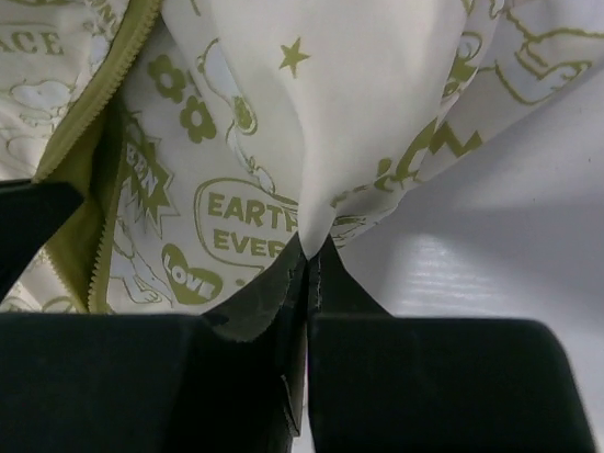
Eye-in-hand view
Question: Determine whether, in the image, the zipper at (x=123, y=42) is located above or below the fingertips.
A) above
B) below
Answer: A) above

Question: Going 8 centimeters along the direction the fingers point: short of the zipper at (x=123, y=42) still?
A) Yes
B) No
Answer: B) No

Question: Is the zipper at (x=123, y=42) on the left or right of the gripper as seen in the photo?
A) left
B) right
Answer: A) left

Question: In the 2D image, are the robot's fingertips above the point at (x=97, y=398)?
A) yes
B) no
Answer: A) yes

